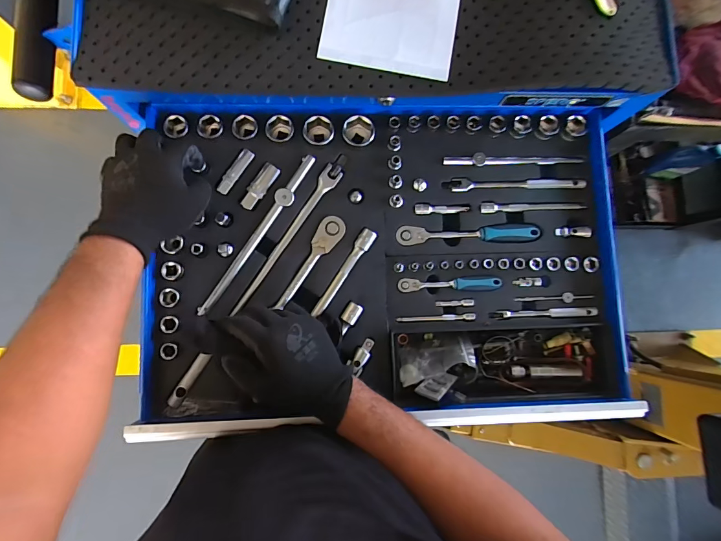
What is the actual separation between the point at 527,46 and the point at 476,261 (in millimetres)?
254

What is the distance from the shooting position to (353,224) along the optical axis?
0.493 meters

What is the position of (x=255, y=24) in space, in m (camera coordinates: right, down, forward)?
(-0.119, -0.279, 0.428)

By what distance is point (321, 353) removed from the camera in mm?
410

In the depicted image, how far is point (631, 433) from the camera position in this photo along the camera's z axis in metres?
1.266

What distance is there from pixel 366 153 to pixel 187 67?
0.227 metres

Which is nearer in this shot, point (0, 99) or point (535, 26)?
point (535, 26)

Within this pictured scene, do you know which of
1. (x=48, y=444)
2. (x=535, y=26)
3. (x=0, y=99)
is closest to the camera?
(x=48, y=444)

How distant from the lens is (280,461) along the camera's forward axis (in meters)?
0.341

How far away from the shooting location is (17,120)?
1.508 meters

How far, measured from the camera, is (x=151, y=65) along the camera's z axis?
411 millimetres

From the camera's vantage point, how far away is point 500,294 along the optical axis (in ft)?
1.618

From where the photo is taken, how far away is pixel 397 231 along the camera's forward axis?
494 millimetres

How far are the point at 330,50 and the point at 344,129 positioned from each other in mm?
93

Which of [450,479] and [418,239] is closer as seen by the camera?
[450,479]

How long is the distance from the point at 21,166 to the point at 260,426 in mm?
1825

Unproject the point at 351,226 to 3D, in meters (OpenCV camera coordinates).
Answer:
(-0.012, -0.057, 0.493)

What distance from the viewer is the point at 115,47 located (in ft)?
1.349

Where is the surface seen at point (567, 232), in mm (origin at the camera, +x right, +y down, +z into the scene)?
(279, -51, 507)

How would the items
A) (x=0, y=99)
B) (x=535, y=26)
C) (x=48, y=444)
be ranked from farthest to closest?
(x=0, y=99) > (x=535, y=26) > (x=48, y=444)

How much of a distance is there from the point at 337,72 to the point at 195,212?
0.734ft

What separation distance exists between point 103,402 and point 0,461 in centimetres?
7.7

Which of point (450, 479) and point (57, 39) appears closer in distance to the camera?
point (450, 479)
